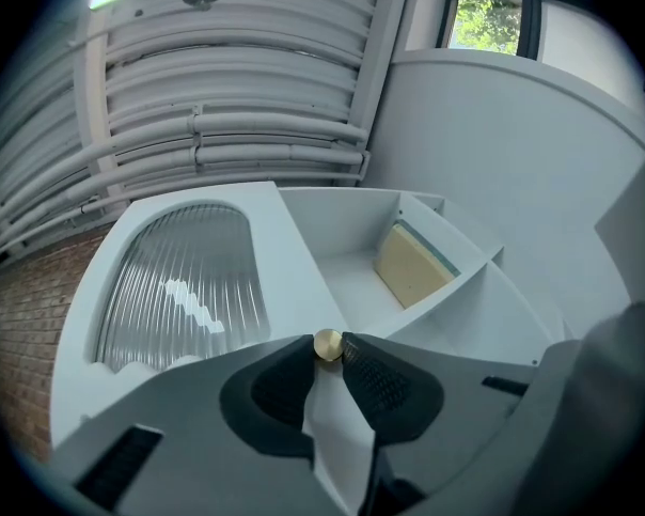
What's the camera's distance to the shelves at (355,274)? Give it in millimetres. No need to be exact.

Approx. 527 millimetres.

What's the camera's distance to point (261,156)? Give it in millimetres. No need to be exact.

Approx. 778 millimetres.

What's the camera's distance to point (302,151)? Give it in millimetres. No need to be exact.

Approx. 850 millimetres.

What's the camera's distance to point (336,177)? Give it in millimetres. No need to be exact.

Approx. 1091 millimetres.

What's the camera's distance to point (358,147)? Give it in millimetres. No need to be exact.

Approx. 1028 millimetres.

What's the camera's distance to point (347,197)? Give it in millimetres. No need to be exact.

Approx. 426 millimetres.

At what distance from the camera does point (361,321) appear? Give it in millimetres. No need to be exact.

Approx. 414 millimetres.

